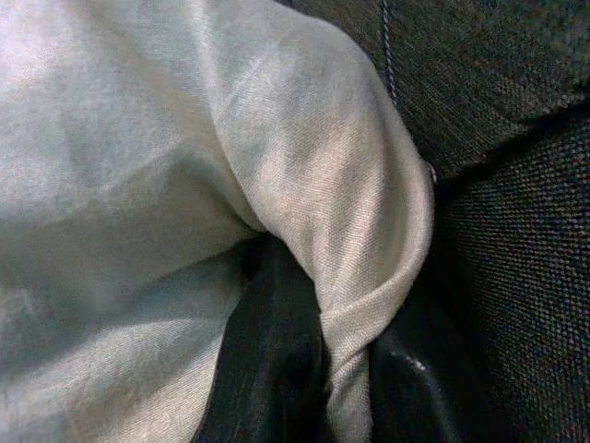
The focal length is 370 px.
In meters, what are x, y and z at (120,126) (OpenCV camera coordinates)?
(-0.028, -0.015, 0.061)

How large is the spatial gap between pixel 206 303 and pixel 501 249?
0.200 ft

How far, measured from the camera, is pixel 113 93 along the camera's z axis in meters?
0.06

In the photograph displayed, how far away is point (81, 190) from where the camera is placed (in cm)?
6.0

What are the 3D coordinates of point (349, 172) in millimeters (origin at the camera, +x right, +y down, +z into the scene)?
(9, -7, 61)

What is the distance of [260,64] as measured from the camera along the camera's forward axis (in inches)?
2.49

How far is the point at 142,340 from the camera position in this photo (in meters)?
0.07

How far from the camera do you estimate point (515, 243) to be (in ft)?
0.24

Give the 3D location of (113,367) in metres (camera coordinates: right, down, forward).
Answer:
(-0.034, 0.028, 0.070)

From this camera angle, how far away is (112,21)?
0.06 metres

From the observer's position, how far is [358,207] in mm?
61

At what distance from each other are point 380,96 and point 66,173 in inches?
2.08

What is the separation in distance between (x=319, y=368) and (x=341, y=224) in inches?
0.92

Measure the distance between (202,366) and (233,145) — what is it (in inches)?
1.69

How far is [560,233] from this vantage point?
67 mm

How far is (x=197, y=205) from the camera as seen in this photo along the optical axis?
67mm

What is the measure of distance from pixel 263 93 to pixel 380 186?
0.03m
